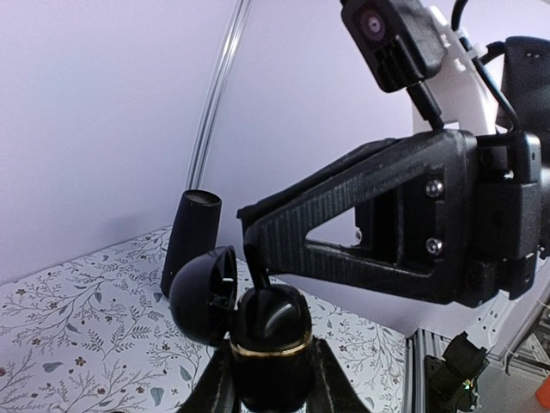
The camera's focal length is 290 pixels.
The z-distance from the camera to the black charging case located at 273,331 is 2.6 inches.
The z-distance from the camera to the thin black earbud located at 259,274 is 3.8 inches.
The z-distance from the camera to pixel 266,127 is 28.7 inches.
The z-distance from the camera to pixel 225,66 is 28.9 inches.
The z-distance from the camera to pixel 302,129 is 27.3 inches.
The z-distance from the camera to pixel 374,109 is 24.2 inches.
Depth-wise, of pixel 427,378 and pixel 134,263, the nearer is pixel 427,378.
